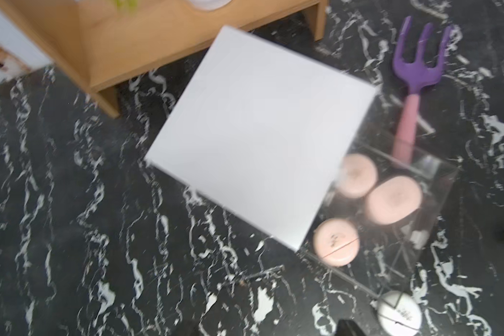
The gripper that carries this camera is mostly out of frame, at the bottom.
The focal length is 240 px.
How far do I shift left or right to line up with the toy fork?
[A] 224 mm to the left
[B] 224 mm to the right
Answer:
B
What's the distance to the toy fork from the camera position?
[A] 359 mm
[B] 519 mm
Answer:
A
